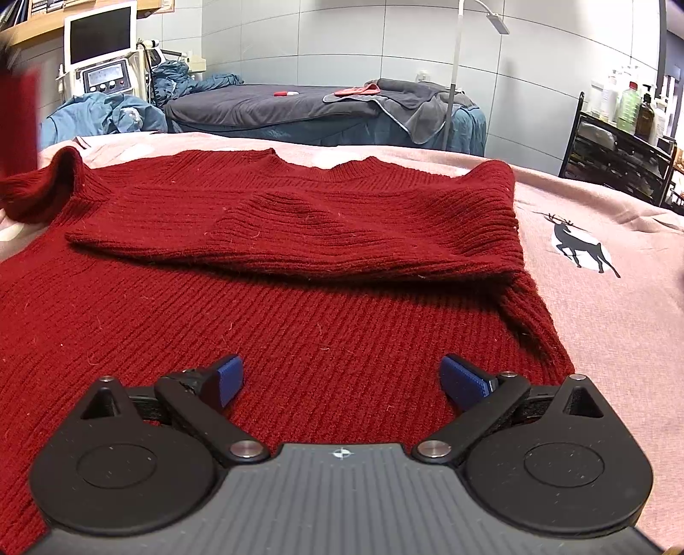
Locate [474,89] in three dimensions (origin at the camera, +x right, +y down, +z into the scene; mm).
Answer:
(560, -819, 1103)

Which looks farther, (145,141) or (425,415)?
(145,141)

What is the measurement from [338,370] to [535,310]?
108 millimetres

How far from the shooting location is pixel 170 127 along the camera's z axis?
123.6cm

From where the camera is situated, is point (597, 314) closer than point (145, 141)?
Yes

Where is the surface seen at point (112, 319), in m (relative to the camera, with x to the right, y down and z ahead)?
(-0.137, 0.024, 0.150)

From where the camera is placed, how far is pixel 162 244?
203mm

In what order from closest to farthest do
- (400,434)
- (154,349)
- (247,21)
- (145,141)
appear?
(400,434) → (154,349) → (145,141) → (247,21)

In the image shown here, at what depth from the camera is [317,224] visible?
21.0 centimetres

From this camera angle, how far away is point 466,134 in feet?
2.669

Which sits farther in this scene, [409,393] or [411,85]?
[411,85]

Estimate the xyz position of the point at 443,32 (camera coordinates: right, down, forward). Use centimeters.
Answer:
(43.6, -108.5, 102.7)

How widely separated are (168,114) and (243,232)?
152.9 centimetres

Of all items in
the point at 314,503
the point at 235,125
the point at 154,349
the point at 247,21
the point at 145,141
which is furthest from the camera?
the point at 247,21

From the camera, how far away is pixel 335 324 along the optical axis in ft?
0.526

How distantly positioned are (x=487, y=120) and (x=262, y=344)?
1.394 meters

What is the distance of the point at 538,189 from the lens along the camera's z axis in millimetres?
336

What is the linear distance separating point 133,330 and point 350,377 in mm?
121

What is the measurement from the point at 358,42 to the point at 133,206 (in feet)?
5.038

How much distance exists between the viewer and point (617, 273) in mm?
195

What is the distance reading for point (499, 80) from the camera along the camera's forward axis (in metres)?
1.017

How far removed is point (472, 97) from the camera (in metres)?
1.130

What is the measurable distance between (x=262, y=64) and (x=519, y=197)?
1.970 m
